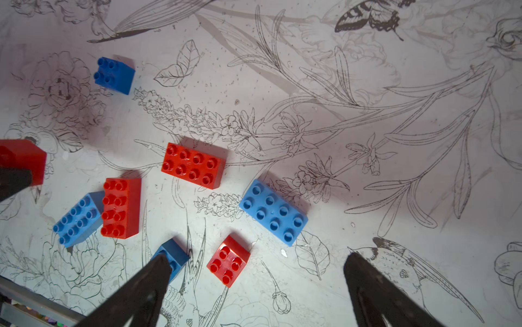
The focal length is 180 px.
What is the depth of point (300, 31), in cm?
20.2
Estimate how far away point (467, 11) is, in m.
0.17
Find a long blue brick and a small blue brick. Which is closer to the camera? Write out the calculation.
Long blue brick: pixel (80, 221), depth ≈ 21.8 cm
Small blue brick: pixel (263, 205), depth ≈ 18.4 cm
Depths: 18.4 < 21.8
Closer: small blue brick
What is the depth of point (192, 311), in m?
0.21
